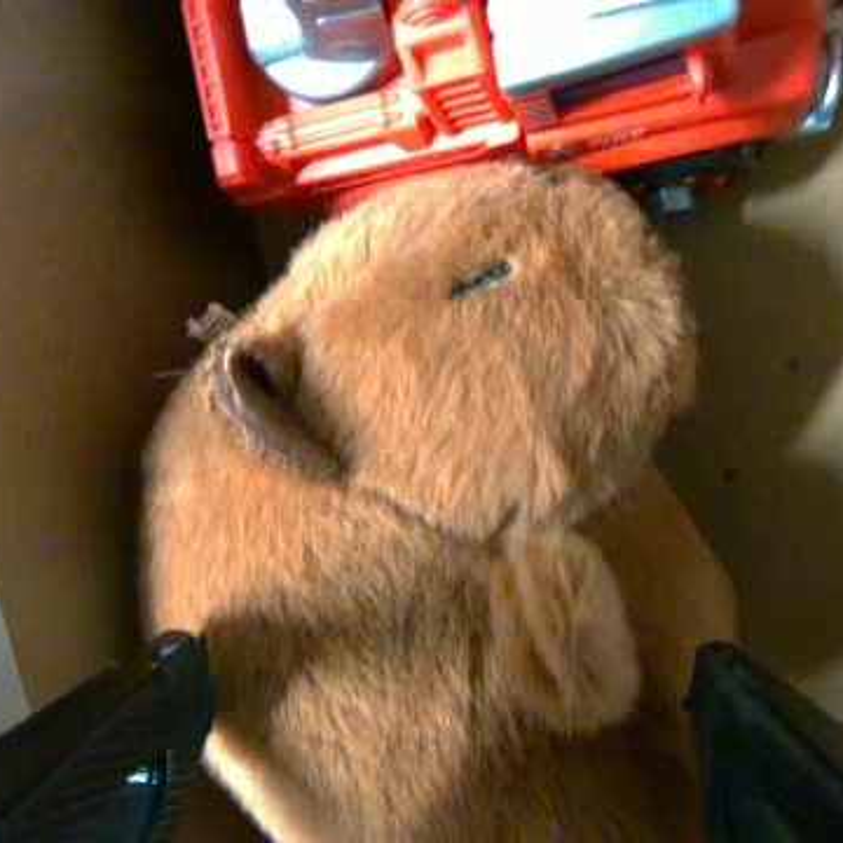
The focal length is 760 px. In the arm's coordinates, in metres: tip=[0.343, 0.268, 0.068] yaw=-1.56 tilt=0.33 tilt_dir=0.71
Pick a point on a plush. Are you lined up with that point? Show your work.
Plush: at (432, 446)
Where the gripper would land: (443, 697)
Gap right in the picture ≈ -0.002 m
Gap up in the picture ≈ 0.032 m
Picture right, in the arm's axes = (cos(yaw), sin(yaw)) = (cos(-1.56), sin(-1.56)) = (0.011, -1.000)
Picture up, in the arm's axes = (-sin(yaw), cos(yaw)) = (1.000, 0.011)
Move = gap right * picture right + gap up * picture up = -0.002 * (0.011, -1.000) + 0.032 * (1.000, 0.011) = (0.032, 0.002) m
Goal = tip + move = (0.343, 0.268) + (0.032, 0.002) = (0.375, 0.270) m
Length of the move = sqrt(0.032^2 + 0.002^2) = 0.032 m
Lined up (within 0.02 m)? 0.032 >= 0.02, so no
